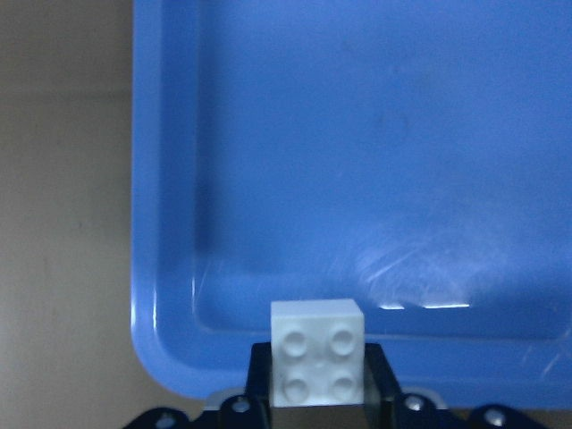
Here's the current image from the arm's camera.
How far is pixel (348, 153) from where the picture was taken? 22.8 cm
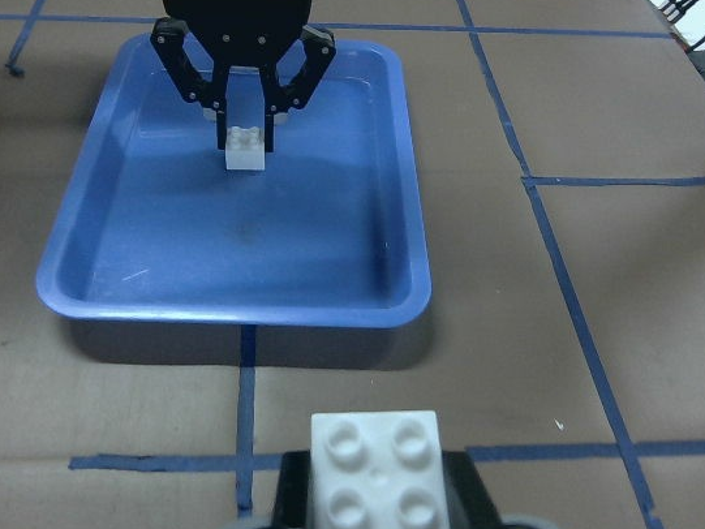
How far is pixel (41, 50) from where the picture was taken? 61.1 cm
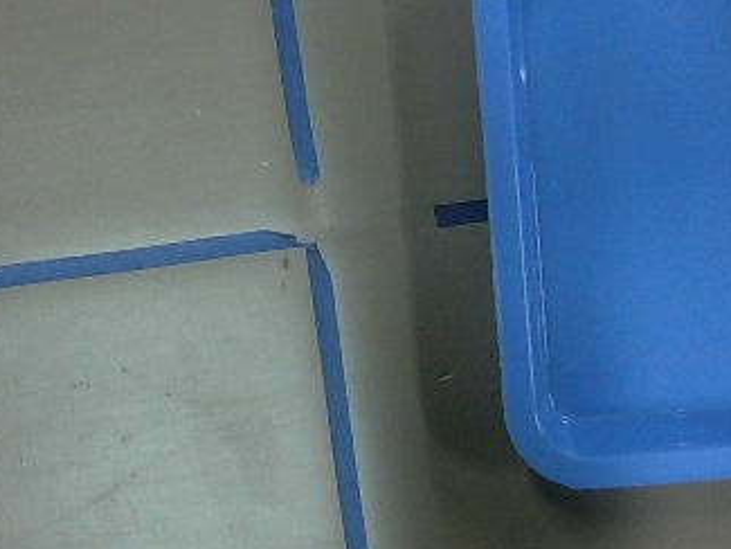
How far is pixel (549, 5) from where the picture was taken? 46.6 cm
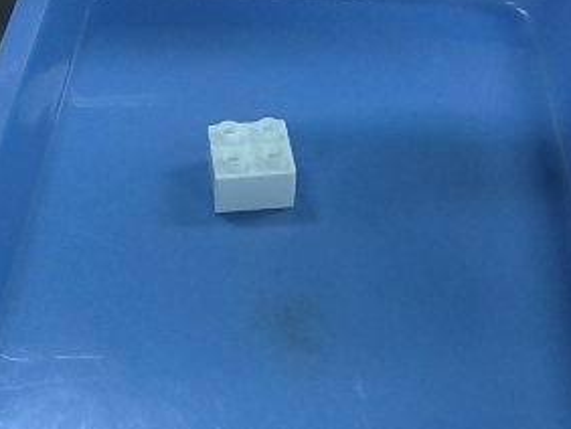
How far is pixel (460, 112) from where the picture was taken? 42.8 cm
